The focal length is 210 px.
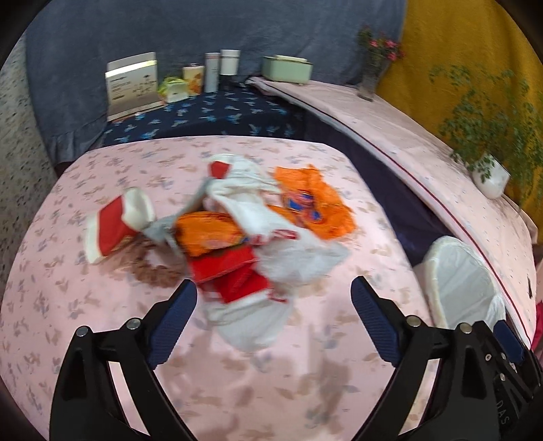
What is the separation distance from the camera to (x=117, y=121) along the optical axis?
1.667 ft

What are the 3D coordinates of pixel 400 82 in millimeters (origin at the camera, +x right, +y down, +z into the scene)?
(704, -754, 796)

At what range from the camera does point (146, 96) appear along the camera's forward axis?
588mm

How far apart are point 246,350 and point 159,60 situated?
3.192 feet

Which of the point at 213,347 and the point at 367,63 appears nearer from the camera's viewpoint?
the point at 213,347

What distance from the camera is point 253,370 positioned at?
0.501 feet

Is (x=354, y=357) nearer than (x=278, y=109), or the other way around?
(x=354, y=357)

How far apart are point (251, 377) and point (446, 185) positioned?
56.9 cm

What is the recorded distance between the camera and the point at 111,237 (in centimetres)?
17.3

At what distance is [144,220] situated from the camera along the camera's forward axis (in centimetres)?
19.2

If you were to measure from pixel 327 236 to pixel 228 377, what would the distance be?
195 mm

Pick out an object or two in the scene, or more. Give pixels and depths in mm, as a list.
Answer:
- card box (132,84): 547 mm

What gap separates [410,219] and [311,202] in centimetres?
44.2

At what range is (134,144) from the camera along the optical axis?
38.2cm

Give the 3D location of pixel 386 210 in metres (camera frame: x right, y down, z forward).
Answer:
(0.388, -0.033, 0.633)

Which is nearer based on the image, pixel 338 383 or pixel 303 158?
pixel 338 383

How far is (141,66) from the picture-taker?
0.521 m

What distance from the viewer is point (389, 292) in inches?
8.70
